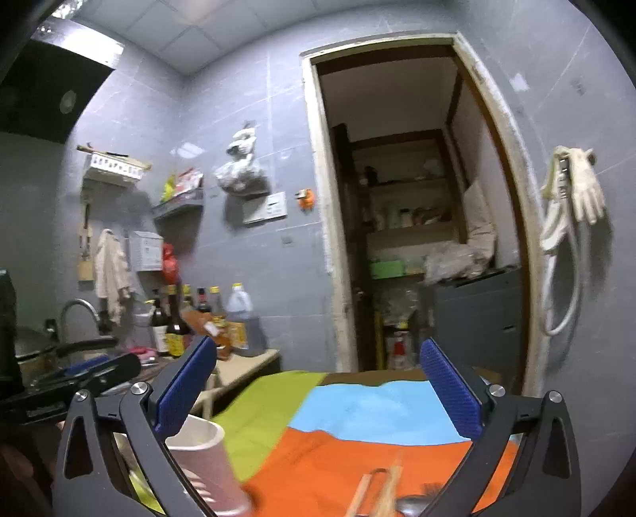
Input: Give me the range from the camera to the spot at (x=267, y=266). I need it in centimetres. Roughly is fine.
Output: 84 centimetres
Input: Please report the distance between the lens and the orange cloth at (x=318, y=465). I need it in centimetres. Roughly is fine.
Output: 25 centimetres
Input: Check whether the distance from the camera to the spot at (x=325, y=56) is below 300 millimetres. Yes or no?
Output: no
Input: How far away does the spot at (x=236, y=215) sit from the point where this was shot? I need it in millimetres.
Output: 885 millimetres
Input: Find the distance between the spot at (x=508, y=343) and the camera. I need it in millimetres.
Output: 877 millimetres
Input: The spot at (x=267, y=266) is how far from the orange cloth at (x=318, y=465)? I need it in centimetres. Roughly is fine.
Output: 68 centimetres
